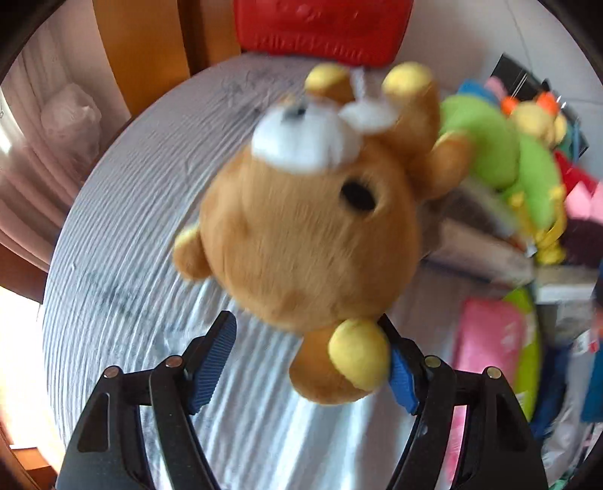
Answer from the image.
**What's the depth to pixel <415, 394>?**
Approx. 6.0 centimetres.

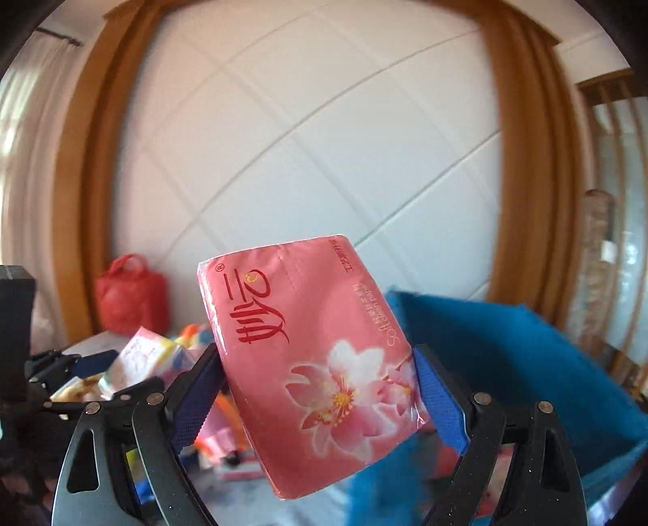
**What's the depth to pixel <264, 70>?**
Approx. 64.4 centimetres.

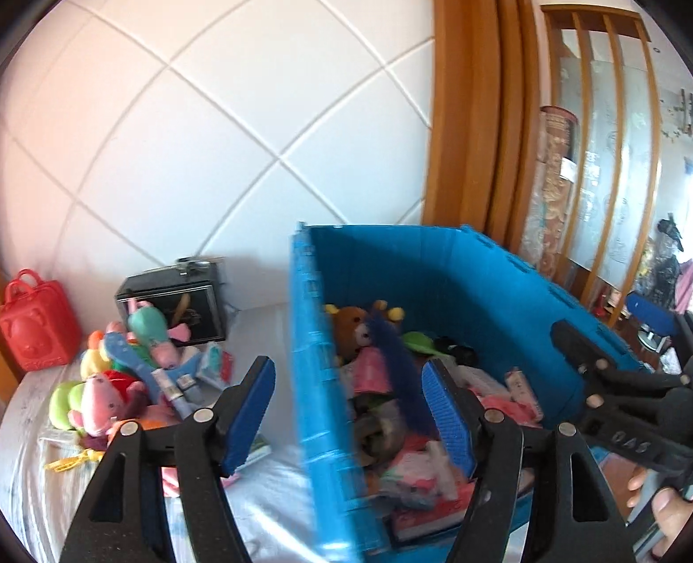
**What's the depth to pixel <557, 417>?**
Approx. 29.7 centimetres.

